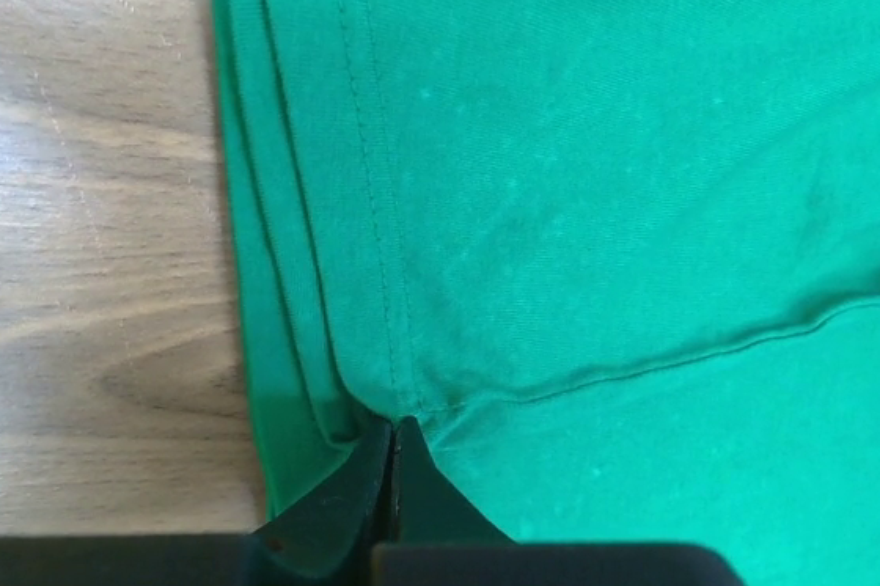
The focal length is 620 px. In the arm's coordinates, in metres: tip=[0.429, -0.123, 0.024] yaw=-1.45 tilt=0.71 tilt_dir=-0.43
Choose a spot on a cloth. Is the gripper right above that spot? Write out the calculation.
Cloth: pixel (585, 219)
Going straight down, the gripper lands at: (388, 412)
Error right in the image ~ 0.057 m
Error up in the image ~ 0.045 m
Image right, in the arm's axes = (cos(yaw), sin(yaw)) = (cos(-1.45), sin(-1.45)) = (0.121, -0.993)
Image up, in the arm's axes = (-sin(yaw), cos(yaw)) = (0.993, 0.121)
Move = error right * image right + error up * image up = 0.057 * (0.121, -0.993) + 0.045 * (0.993, 0.121) = (0.052, -0.051) m
New position = tip + move = (0.429, -0.123) + (0.052, -0.051) = (0.481, -0.174) m
Length of the move = sqrt(0.052**2 + (-0.051)**2) = 0.073 m
Lined up (within 0.02 m)? 0.073 >= 0.02, so no
